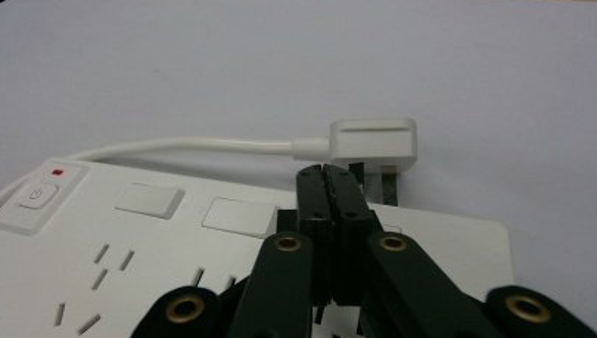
Not the pixel distance, the real one: how far is pixel (x=547, y=112) from pixel (x=521, y=182) in centimeters? Reply in plain English.
Just about 5.1 cm.
Relative to the camera, is pixel (x=547, y=112) farther off than pixel (x=391, y=204)?
Yes.
dist pixel (x=102, y=117) to pixel (x=89, y=239) in centimeters? Reply in plain English.
About 12.9 cm apart.
Depth check: is pixel (x=89, y=239) in front of pixel (x=102, y=117) from the camera's point of view?
Yes.
What's the z-distance of pixel (x=534, y=21) from the camera in centimeters? Reply in plain English.
Its depth is about 21.8 cm.
How much distance separates the camera from pixel (x=417, y=303) in centimeters? Reply in plain English.
The depth is 5.4 cm.
Find the distance between pixel (x=521, y=182) and the camera. Measure in centimeters. Reply in plain English.
Pixel (x=521, y=182) sits about 14.4 cm away.
